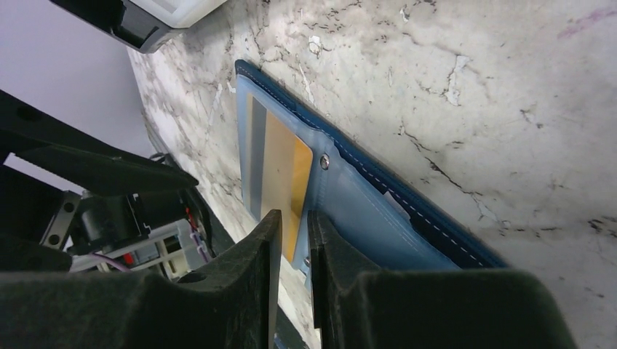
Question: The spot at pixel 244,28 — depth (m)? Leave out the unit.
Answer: 0.160

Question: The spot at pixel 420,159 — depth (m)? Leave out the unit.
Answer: 0.093

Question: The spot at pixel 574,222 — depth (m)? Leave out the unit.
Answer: 0.065

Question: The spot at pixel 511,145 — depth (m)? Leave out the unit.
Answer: 0.071

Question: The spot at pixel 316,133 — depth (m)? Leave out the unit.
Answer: 0.123

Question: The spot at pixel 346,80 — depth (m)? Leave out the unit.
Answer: 0.109

